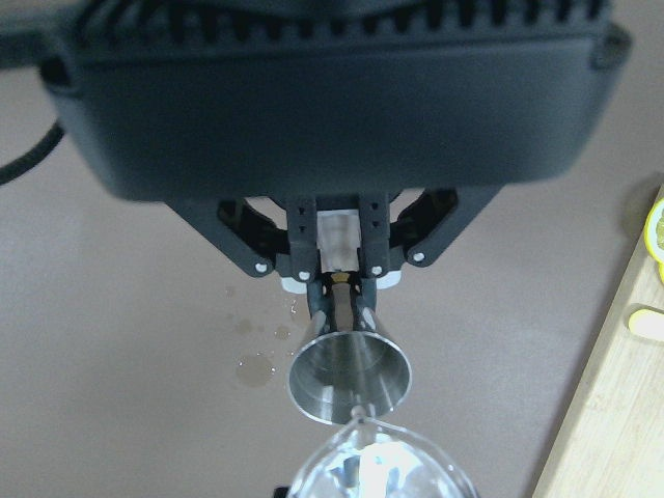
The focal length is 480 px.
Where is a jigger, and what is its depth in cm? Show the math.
Pixel: (349, 376)
Edges: (297, 353), (403, 353)
Span in pixels = 403 - 297 = 106 px
Physical span ≈ 4.4 cm
Depth = focal length * physical span / span in pixels = 480 * 4.4 / 106 = 19.9 cm
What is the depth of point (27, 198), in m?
0.36
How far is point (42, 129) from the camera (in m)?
0.35
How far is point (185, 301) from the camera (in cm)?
37.9
